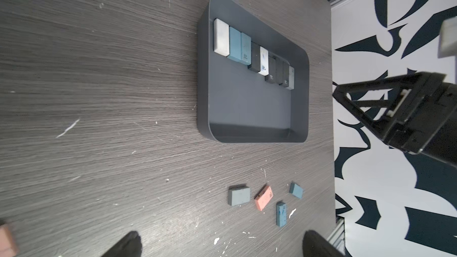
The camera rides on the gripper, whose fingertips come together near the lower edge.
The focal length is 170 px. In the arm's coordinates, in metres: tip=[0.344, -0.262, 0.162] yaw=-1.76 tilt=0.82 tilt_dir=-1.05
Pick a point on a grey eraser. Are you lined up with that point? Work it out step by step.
Grey eraser: at (238, 195)
Spot straight below the gripper: (145, 193)
Offset right in the picture ~ 0.153 m
Offset up in the picture ~ -0.024 m
Picture right, in the arm's axes = (cos(yaw), sin(yaw)) = (cos(-1.76), sin(-1.76)) = (-0.188, -0.982)
Picture up, in the arm's axes = (-sin(yaw), cos(yaw)) = (0.982, -0.188)
Move = offset right * picture right + offset up * picture up = 0.153 * (-0.188, -0.982) + (-0.024) * (0.982, -0.188) = (-0.052, -0.146) m
Target = tip + move = (0.344, -0.262) + (-0.052, -0.146) = (0.292, -0.408) m
Distance to move = sqrt((-0.052)**2 + (-0.146)**2) = 0.155 m
Lined up (within 0.02 m)? 0.155 >= 0.02, so no
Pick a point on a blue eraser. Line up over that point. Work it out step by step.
Blue eraser: at (281, 205)
Spot straight below the gripper: (145, 193)
Offset right in the picture ~ 0.288 m
Offset up in the picture ~ -0.066 m
Picture right, in the arm's axes = (cos(yaw), sin(yaw)) = (cos(-1.76), sin(-1.76)) = (-0.188, -0.982)
Picture up, in the arm's axes = (-sin(yaw), cos(yaw)) = (0.982, -0.188)
Move = offset right * picture right + offset up * picture up = 0.288 * (-0.188, -0.982) + (-0.066) * (0.982, -0.188) = (-0.119, -0.270) m
Target = tip + move = (0.344, -0.262) + (-0.119, -0.270) = (0.225, -0.532) m
Distance to move = sqrt((-0.119)**2 + (-0.270)**2) = 0.295 m
Already lined up (within 0.02 m)? 0.295 >= 0.02, so no
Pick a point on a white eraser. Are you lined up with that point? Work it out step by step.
White eraser: at (222, 27)
Spot straight below the gripper: (145, 193)
Offset right in the picture ~ 0.103 m
Offset up in the picture ~ 0.224 m
Picture right, in the arm's axes = (cos(yaw), sin(yaw)) = (cos(-1.76), sin(-1.76)) = (-0.188, -0.982)
Picture up, in the arm's axes = (-sin(yaw), cos(yaw)) = (0.982, -0.188)
Move = offset right * picture right + offset up * picture up = 0.103 * (-0.188, -0.982) + 0.224 * (0.982, -0.188) = (0.201, -0.143) m
Target = tip + move = (0.344, -0.262) + (0.201, -0.143) = (0.545, -0.405) m
Distance to move = sqrt(0.201**2 + (-0.143)**2) = 0.247 m
Lined up (within 0.02 m)? 0.247 >= 0.02, so no
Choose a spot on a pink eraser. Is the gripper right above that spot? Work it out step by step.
Pink eraser: at (264, 197)
Spot straight below the gripper: (145, 193)
Offset right in the picture ~ 0.224 m
Offset up in the picture ~ -0.039 m
Picture right, in the arm's axes = (cos(yaw), sin(yaw)) = (cos(-1.76), sin(-1.76)) = (-0.188, -0.982)
Picture up, in the arm's axes = (-sin(yaw), cos(yaw)) = (0.982, -0.188)
Move = offset right * picture right + offset up * picture up = 0.224 * (-0.188, -0.982) + (-0.039) * (0.982, -0.188) = (-0.080, -0.213) m
Target = tip + move = (0.344, -0.262) + (-0.080, -0.213) = (0.264, -0.475) m
Distance to move = sqrt((-0.080)**2 + (-0.213)**2) = 0.228 m
Lined up (within 0.02 m)? 0.228 >= 0.02, so no
